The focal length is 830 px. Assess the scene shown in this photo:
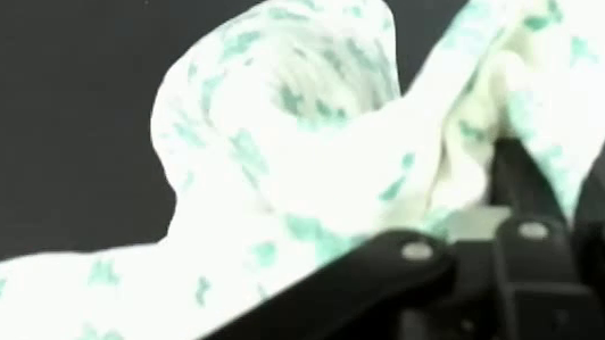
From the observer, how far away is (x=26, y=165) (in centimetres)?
40.8

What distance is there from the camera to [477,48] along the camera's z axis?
169mm

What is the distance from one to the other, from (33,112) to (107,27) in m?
0.053

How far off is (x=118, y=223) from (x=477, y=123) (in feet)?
0.889

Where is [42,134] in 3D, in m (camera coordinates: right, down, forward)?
(-0.120, -0.017, 0.403)

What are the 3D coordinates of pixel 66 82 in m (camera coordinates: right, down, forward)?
(-0.108, -0.041, 0.396)

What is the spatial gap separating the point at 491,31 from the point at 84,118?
0.270 meters

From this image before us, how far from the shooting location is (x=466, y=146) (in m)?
0.170

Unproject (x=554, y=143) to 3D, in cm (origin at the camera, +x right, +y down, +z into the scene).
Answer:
(4.9, -0.5, 15.7)

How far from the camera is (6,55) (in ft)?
1.299

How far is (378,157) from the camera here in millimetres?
170

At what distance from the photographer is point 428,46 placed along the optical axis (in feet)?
1.223

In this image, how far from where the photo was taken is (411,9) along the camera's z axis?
14.56 inches

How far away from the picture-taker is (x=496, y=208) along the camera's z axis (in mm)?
154

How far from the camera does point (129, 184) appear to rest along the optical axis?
0.405 meters
